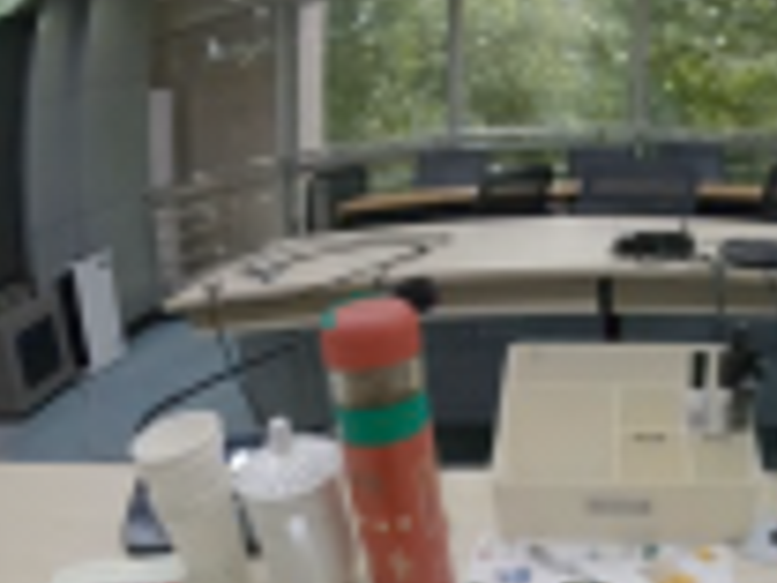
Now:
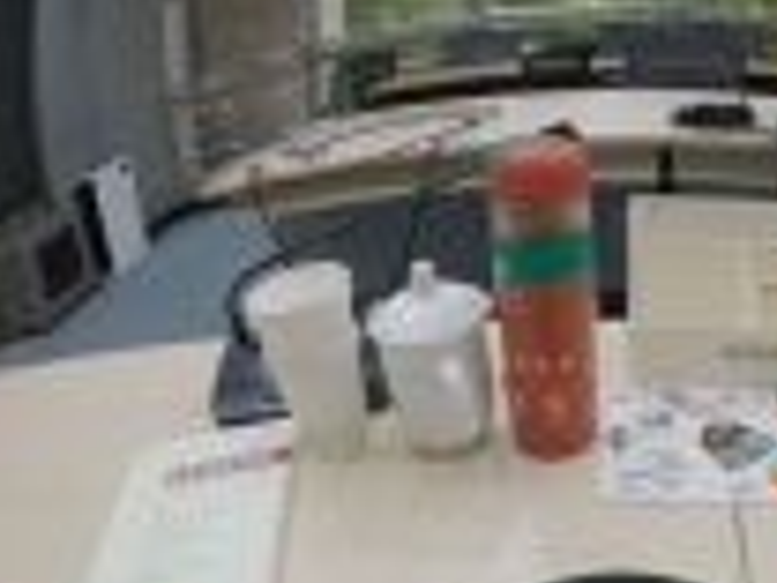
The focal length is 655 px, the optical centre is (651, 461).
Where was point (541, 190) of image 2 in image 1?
[369, 355]
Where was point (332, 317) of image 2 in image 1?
[203, 466]
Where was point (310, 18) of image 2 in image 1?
[290, 127]
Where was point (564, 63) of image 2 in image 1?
[519, 188]
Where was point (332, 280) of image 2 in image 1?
[205, 430]
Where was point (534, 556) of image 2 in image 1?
out of view
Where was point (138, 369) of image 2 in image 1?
[72, 485]
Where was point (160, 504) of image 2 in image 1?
out of view
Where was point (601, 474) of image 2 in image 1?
out of view
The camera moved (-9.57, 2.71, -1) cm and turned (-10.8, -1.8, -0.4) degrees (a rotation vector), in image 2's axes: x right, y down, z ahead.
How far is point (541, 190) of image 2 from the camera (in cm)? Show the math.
Same point in image 1: (369, 355)
Lens distortion: too large to triangulate
Depth by eye ≈ 36.4 cm
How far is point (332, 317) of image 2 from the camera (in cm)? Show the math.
Same point in image 1: (203, 466)
Lens distortion: too large to triangulate
Depth by eye ≈ 41.2 cm
